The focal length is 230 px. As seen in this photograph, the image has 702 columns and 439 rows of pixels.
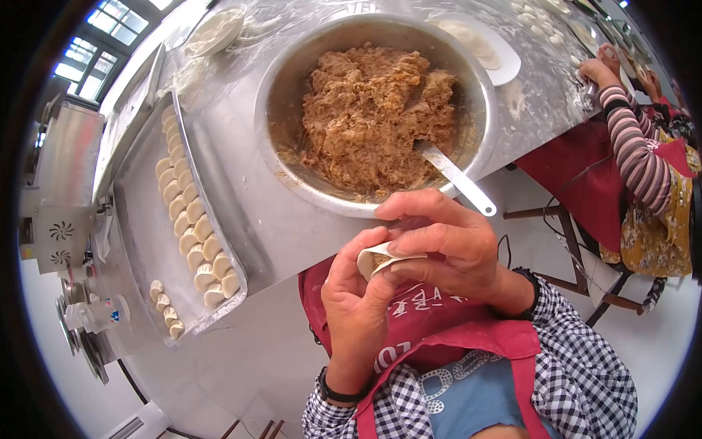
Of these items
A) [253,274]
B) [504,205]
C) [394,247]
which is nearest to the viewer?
[394,247]

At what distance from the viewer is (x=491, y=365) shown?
0.529 feet

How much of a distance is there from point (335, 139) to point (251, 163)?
164 millimetres

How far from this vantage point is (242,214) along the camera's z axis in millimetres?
328

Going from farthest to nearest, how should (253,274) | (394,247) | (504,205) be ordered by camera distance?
(504,205)
(253,274)
(394,247)

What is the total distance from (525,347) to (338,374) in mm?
185

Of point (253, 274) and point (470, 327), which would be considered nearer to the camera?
point (470, 327)

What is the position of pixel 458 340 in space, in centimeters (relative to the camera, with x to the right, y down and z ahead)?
(9.1, 10.3, 15.7)

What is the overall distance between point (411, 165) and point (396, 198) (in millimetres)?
142

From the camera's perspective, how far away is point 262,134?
0.23 m

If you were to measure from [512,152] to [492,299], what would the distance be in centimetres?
23.8

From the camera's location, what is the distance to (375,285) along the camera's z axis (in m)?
0.18

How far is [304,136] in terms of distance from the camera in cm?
29.8

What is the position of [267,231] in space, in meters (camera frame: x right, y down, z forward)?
(-0.124, 0.017, 0.322)

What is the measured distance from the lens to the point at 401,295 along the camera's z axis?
0.30 metres

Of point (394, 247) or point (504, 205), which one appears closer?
point (394, 247)

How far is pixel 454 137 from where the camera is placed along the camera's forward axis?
0.27 m

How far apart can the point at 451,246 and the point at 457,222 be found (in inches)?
0.95

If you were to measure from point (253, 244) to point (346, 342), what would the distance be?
22.5 centimetres

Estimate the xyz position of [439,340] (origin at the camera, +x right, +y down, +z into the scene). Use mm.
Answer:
(75, 104, 164)

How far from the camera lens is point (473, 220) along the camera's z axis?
15.4cm

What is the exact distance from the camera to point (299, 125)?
0.29 meters
